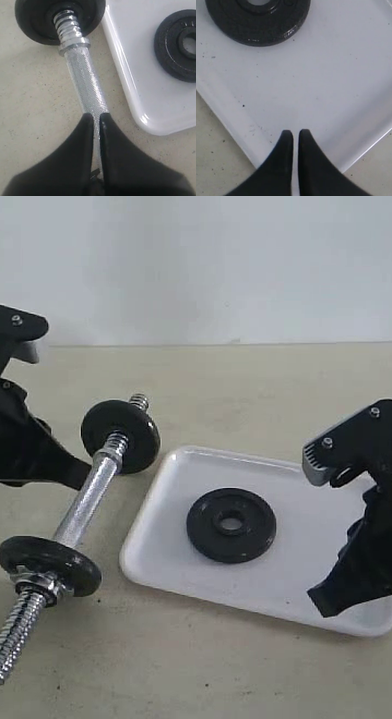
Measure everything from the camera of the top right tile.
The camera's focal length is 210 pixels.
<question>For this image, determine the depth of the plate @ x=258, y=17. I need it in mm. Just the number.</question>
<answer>182</answer>
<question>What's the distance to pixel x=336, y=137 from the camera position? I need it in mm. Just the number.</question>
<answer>188</answer>
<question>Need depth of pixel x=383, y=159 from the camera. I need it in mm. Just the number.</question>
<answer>190</answer>
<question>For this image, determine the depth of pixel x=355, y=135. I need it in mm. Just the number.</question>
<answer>188</answer>
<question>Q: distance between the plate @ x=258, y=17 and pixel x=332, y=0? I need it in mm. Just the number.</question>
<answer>75</answer>
